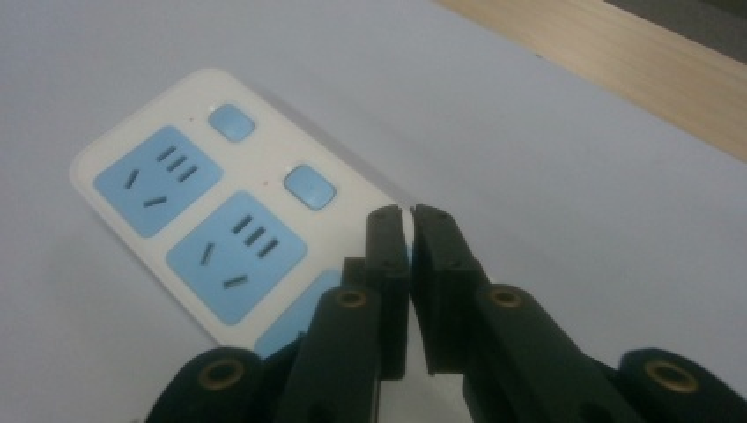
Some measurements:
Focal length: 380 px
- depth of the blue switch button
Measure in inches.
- 5.2 inches
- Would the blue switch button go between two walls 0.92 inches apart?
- yes
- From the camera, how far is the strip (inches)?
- 5.0 inches
